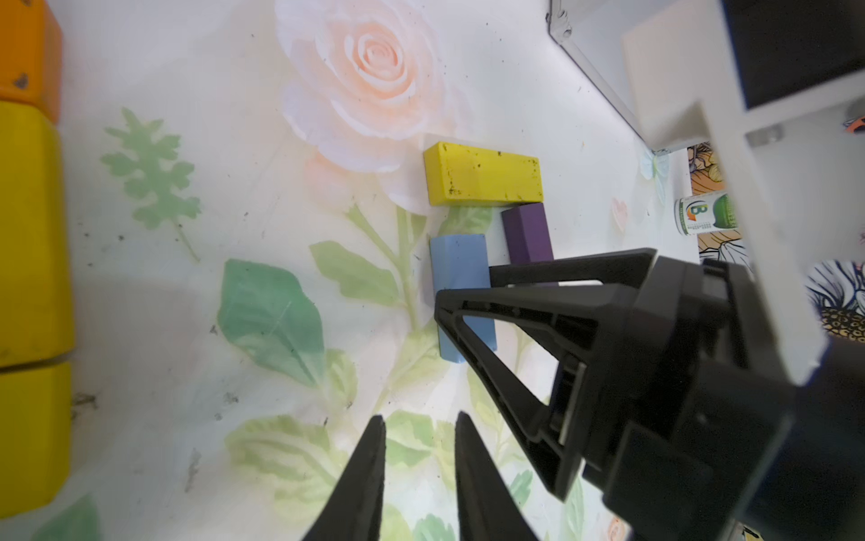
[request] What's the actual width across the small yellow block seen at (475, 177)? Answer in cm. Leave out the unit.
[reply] 3.1
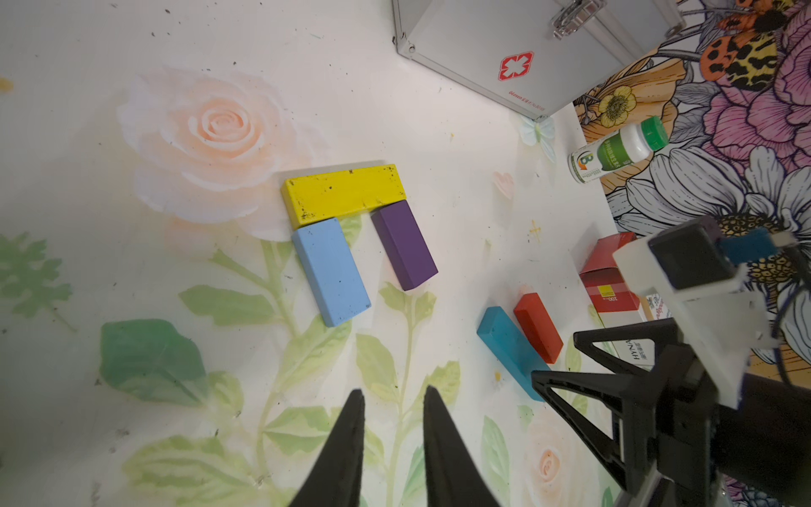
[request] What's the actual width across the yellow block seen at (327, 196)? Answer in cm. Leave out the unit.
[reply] 3.0
